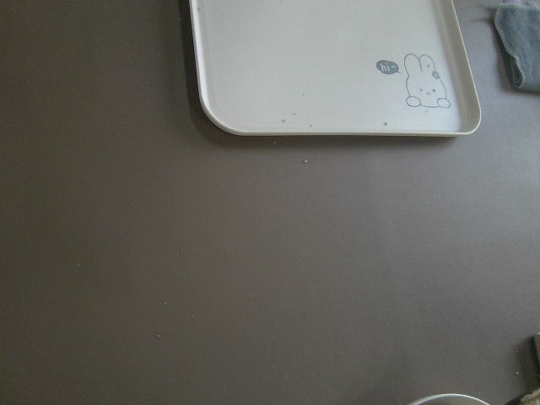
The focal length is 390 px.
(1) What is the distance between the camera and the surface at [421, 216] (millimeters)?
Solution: Roughly 382 millimeters from the viewpoint.
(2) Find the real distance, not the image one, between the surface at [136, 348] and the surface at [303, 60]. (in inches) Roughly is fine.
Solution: Close to 11 inches.
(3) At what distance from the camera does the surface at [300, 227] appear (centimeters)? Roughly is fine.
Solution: I'd say 33 centimeters.
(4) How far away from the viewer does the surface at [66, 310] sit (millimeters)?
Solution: 260 millimeters or so.
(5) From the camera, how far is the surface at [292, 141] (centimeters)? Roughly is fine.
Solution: I'd estimate 35 centimeters.
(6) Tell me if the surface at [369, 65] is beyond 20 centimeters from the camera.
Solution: yes
